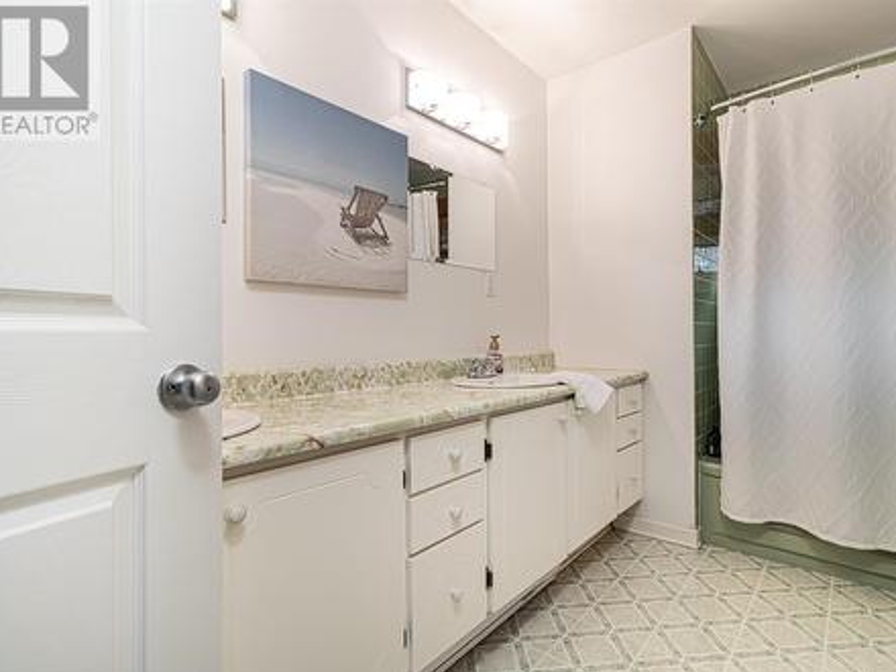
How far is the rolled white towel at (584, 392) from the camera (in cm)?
174.0
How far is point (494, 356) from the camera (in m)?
2.021
